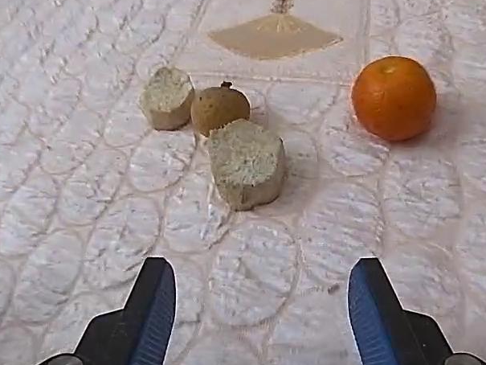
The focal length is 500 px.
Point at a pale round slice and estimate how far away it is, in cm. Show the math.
Position in the image: (247, 154)
Edges: (240, 120), (256, 205)
Span in the image = √((256 - 240)² + (205 - 120)²) = 86 px
Actual span ≈ 3.5 cm
Depth = focal length × actual span / span in the image = 500 × 3.5 / 86 = 20.3 cm
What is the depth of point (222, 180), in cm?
18.4
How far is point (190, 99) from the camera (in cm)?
22.9
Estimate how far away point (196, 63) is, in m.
0.264
